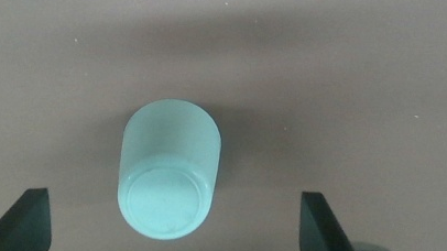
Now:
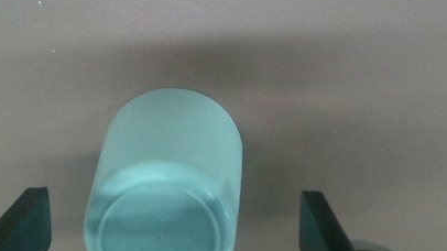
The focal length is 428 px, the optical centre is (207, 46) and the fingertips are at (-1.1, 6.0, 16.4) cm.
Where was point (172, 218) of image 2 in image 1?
[172, 189]
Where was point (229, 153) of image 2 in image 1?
[210, 146]
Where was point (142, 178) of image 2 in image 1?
[152, 165]
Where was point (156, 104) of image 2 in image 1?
[160, 112]
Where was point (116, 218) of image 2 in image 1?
[137, 190]
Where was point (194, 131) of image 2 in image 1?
[186, 132]
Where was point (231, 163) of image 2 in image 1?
[212, 153]
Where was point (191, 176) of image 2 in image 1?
[183, 163]
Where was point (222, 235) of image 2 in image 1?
[203, 198]
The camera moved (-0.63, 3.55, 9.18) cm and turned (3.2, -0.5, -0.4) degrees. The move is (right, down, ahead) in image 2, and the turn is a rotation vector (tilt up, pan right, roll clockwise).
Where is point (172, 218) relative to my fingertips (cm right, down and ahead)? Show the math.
In image 1: (172, 189)
Lens distortion: small
With the camera's turn undone = (172, 189) rotated by (-3.2, 0.5, 0.4) degrees = (174, 216)
Shift in x = 174 - 172 = 2 px, too small to triangulate
Estimated depth ~ 15.0 cm
Right of the camera = (x - centre x) * depth / focal length = (172 - 207) * 15.0 / 428 = -1.2 cm
Down from the camera = (y - centre y) * depth / focal length = (218 - 46) * 15.0 / 428 = 6.0 cm
From the fingertips = (right, down, depth) - fingertips = (-1.2, 6.0, 15.0) - (-1.1, 6.0, 16.4) = (-0.1, 0.0, -1.4) cm
Between the fingers? yes
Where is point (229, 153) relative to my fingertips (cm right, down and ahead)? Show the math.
In image 1: (210, 146)
Lens distortion: small
With the camera's turn undone = (210, 146) rotated by (-3.2, 0.5, 0.4) degrees = (213, 172)
Shift in y = 172 - 153 = 19 px
Pixels from centre = 172 - 46 = 126 px
Depth = (focal length * move down - pixels from centre * move ahead) / shift = (428 * 3.55 - 126 * 9.18) / 19 = (1519.4 - 1156.68) / 19 = 362.72 / 19 = 19.1 cm
Right of the camera = (x - centre x) * depth / focal length = (229 - 207) * 19.1 / 428 = 1.0 cm
Down from the camera = (y - centre y) * depth / focal length = (153 - 46) * 19.1 / 428 = 4.8 cm
From the fingertips = (right, down, depth) - fingertips = (1.0, 4.8, 19.1) - (-1.1, 6.0, 16.4) = (2.1, -1.2, 2.7) cm
Between the fingers? no
